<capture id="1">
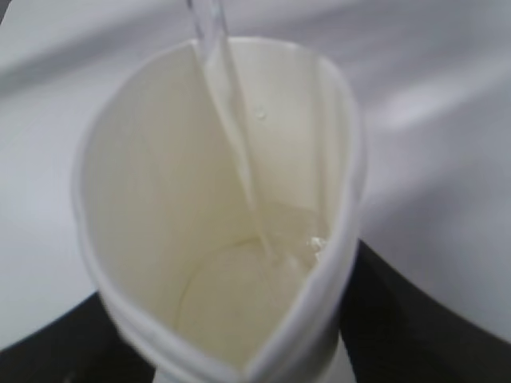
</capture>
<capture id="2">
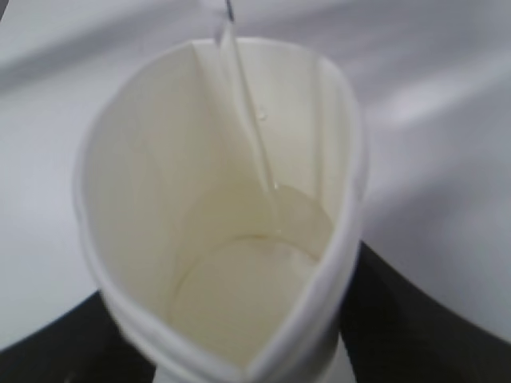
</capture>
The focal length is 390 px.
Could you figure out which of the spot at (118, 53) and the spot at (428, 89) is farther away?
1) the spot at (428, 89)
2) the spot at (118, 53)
2

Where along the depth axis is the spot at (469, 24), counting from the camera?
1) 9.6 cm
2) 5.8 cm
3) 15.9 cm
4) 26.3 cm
4

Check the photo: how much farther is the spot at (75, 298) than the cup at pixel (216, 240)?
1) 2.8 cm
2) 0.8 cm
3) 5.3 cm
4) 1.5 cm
1

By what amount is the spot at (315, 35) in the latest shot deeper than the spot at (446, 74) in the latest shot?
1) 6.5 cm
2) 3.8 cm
1

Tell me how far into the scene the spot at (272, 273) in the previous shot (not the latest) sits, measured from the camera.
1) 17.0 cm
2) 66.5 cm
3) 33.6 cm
1

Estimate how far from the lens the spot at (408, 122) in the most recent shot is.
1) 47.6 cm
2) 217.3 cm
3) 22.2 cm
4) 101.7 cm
3

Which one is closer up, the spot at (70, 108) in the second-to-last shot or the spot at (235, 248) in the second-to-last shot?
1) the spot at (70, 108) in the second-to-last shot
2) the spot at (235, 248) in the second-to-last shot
2

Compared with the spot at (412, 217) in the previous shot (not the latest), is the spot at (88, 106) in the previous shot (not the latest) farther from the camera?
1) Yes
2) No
1

